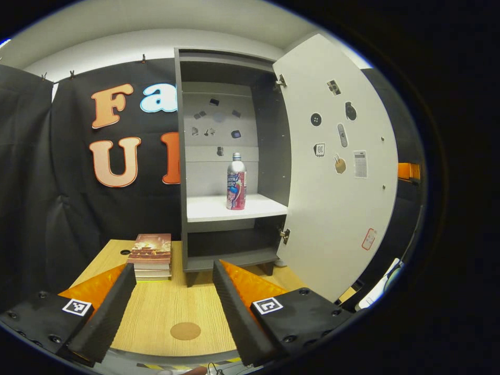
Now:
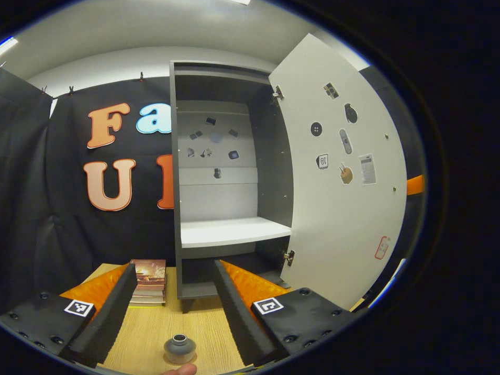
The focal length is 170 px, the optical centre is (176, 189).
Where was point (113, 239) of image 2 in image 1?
[121, 215]
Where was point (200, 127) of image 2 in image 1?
[204, 107]
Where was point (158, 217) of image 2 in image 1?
[163, 192]
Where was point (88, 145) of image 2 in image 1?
[93, 125]
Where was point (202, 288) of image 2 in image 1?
[206, 261]
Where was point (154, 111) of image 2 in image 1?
[158, 91]
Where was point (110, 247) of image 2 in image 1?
[117, 223]
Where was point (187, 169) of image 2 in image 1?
[191, 147]
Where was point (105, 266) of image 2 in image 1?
[112, 243]
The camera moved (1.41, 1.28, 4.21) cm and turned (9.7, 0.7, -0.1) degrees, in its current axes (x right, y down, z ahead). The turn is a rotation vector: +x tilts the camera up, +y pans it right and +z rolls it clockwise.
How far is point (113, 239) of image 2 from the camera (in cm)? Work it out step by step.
Same point in image 1: (121, 215)
Lens distortion: too large to triangulate
Depth by eye ≈ 93.7 cm
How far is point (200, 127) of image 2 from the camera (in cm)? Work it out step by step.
Same point in image 1: (204, 107)
Lens distortion: too large to triangulate
Depth by eye ≈ 73.9 cm
